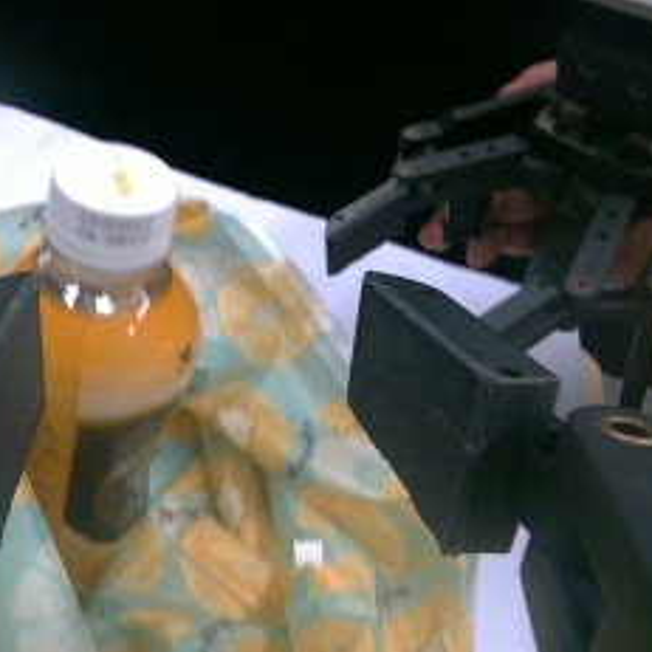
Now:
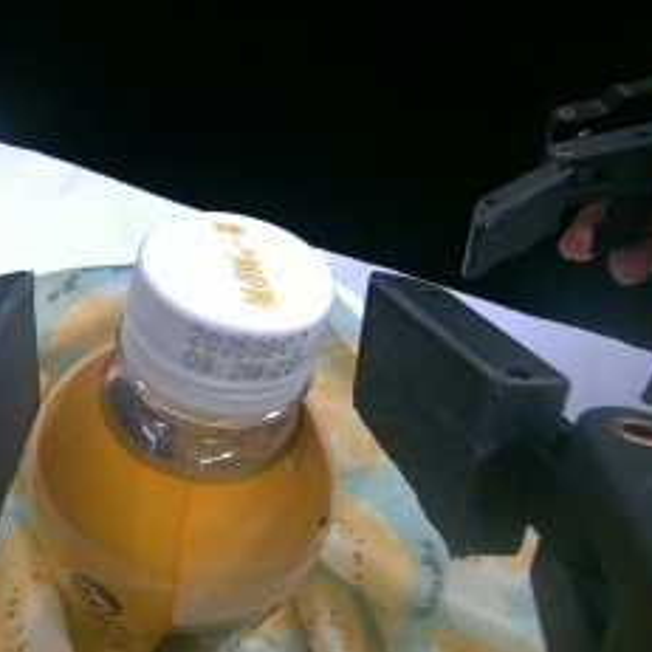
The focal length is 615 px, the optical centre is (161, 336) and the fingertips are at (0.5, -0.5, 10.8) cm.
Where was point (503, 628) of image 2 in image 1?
[351, 487]
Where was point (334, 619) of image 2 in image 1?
[235, 482]
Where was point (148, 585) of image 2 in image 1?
[62, 388]
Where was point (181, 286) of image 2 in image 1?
[77, 186]
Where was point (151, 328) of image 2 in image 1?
[60, 214]
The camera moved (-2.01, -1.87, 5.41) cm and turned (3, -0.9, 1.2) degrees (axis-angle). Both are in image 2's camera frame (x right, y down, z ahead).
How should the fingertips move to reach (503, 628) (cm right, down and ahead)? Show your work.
In image 1: (351, 487)
Lens distortion: small
Corrected for the turn = (351, 487) rotated by (-3, 0.9, -1.2) degrees = (368, 518)
Parallax in x = 368 − 503 = -135 px
Pixels from centre = 368 − 161 = 207 px
Depth = (focal length × move right − pixels from centre × move ahead) / parallax = (615 × (-2.01) − 207 × 5.41) / (-135) = (-1236.15 − 1119.87) / (-135) = -2356.02 / (-135) = 17.5 cm
Right of the camera ≈ 9.9 cm
Down from the camera ≈ 8.4 cm
From the fingertips = (right, down, depth) − fingertips = (9.9, 8.4, 17.5) − (0.5, -0.5, 10.8) = (9.4, 8.9, 6.7) cm
Between the fingers? no
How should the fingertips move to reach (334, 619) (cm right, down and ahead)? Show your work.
In image 1: (235, 482)
Lens distortion: small
Corrected for the turn = (235, 482) rotated by (-3, 0.9, -1.2) degrees = (249, 515)
Parallax in y = 515 − 619 = -104 px
Pixels from centre = 515 − 336 = 179 px
Depth = (focal length × move down − pixels from centre × move ahead) / parallax = (615 × (-1.87) − 179 × 5.41) / (-104) = (-1150.05 − 968.39) / (-104) = -2118.44 / (-104) = 20.4 cm
Right of the camera = (x − centre x) × depth / focal length = (334 − 161) × 20.4 / 615 = 5.7 cm
Down from the camera = (y − centre y) × depth / focal length = (619 − 336) × 20.4 / 615 = 9.4 cm
From the fingertips = (right, down, depth) − fingertips = (5.7, 9.4, 20.4) − (0.5, -0.5, 10.8) = (5.2, 9.9, 9.6) cm
Between the fingers? no
